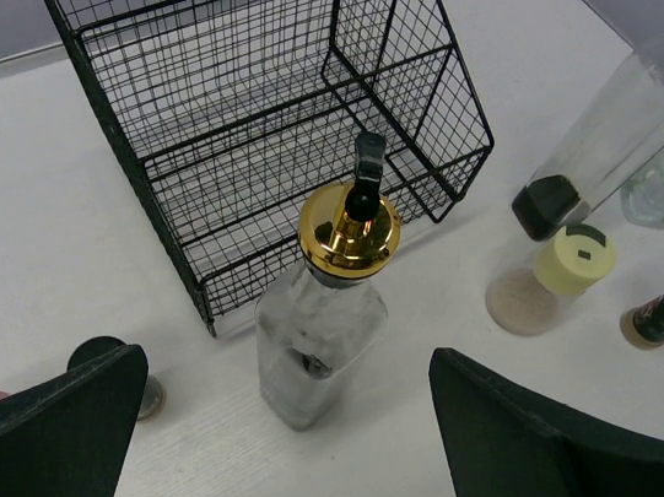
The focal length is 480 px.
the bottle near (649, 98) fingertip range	33 centimetres
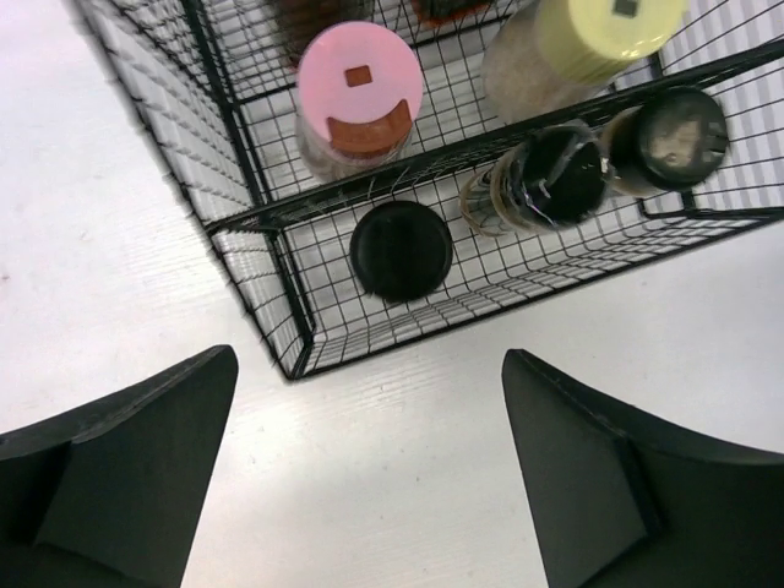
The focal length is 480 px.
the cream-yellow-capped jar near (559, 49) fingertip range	15 centimetres
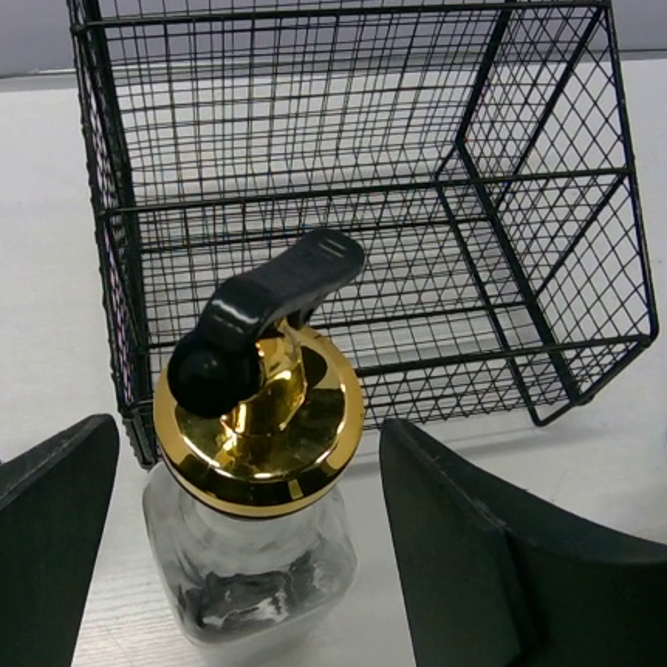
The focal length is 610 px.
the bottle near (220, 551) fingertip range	3 centimetres
